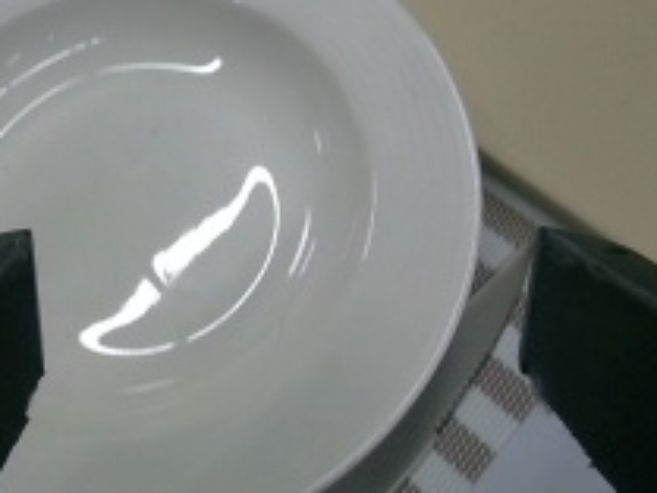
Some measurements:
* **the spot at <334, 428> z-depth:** 6.8 in
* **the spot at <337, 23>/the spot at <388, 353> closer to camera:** the spot at <388, 353>
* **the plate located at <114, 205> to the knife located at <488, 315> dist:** 4.8 in
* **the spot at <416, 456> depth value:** 7.9 in
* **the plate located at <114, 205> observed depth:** 8.5 in
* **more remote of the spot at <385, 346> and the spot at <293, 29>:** the spot at <293, 29>
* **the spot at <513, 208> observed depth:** 9.1 in
